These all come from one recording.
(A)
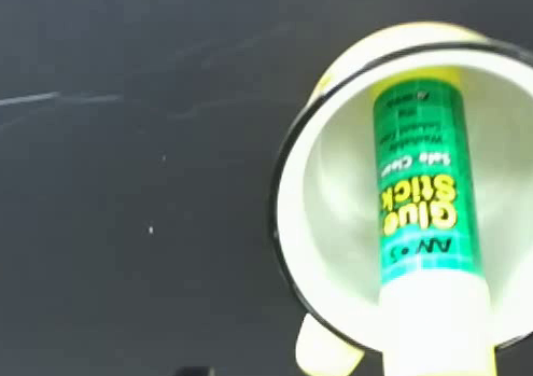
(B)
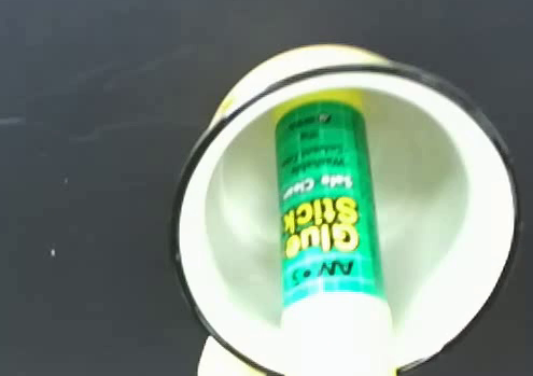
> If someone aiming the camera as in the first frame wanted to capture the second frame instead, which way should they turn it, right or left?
right
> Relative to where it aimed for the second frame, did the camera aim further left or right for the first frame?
left
